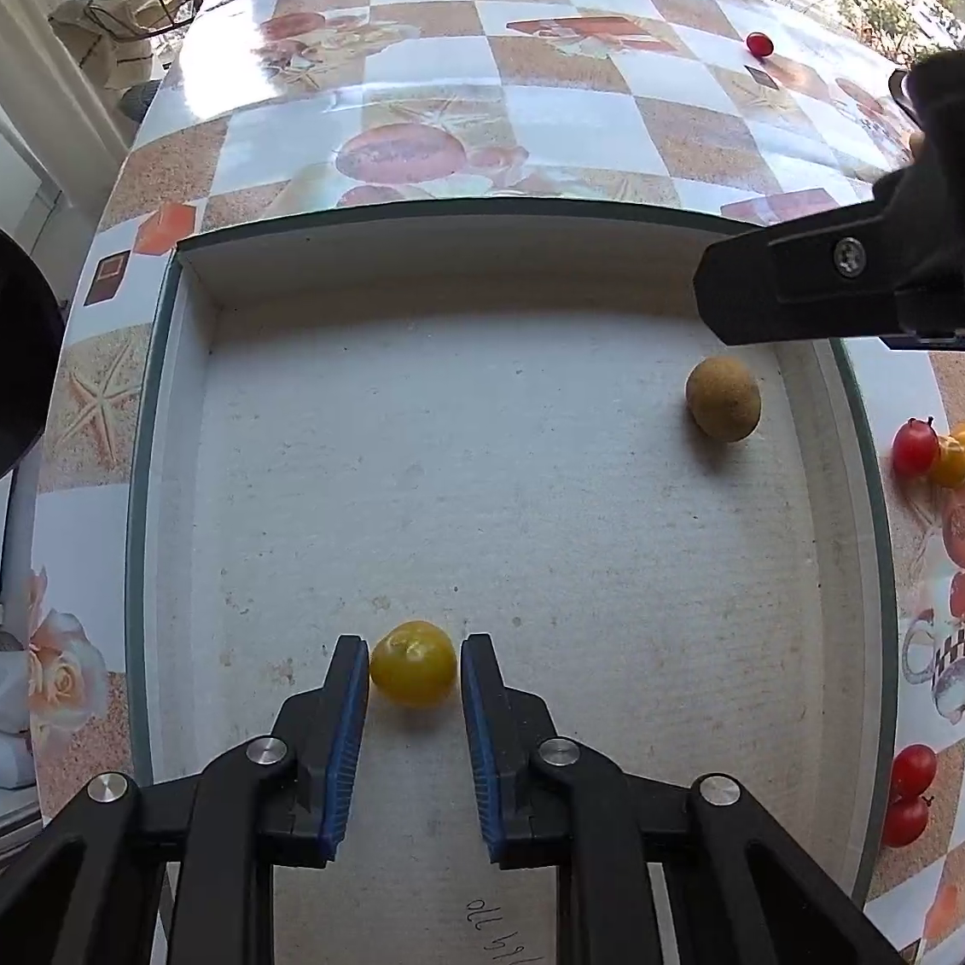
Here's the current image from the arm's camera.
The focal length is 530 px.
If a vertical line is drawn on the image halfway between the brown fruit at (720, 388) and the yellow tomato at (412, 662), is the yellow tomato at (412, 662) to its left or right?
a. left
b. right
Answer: a.
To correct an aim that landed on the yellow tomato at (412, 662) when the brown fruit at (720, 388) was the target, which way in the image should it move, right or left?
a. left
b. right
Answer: b.
